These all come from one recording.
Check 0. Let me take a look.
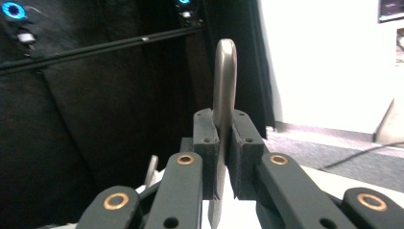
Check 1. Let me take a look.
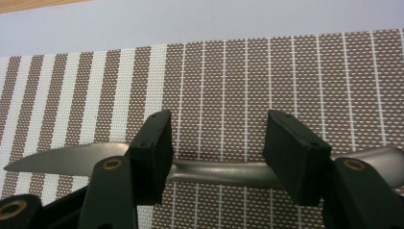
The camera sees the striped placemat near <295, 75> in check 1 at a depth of 0.12 m.
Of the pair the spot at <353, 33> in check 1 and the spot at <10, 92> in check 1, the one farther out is the spot at <10, 92> in check 1.
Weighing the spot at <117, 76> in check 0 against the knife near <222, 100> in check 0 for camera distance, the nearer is the knife near <222, 100> in check 0.
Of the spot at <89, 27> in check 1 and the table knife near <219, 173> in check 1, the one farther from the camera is the spot at <89, 27> in check 1.
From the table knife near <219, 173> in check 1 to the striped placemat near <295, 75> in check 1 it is 0.07 m.
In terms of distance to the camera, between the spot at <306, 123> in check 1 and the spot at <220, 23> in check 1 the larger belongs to the spot at <220, 23> in check 1.
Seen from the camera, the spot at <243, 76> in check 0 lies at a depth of 1.47 m.
